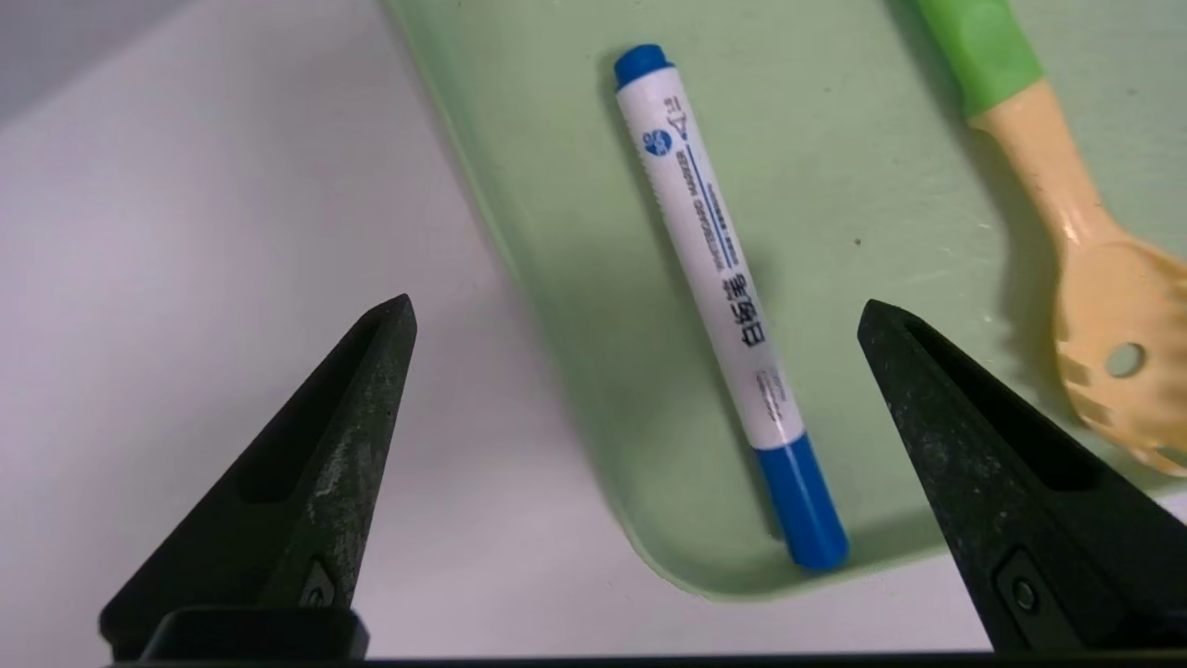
Against the marker at pixel 653,100, is the green handle at pixel 975,40 positioned right or left in this shot? right
To head to the green tray at pixel 884,214, should the marker at pixel 653,100 move down or up in the image? down
Does the width of the marker at pixel 653,100 fall short of 40 mm? yes
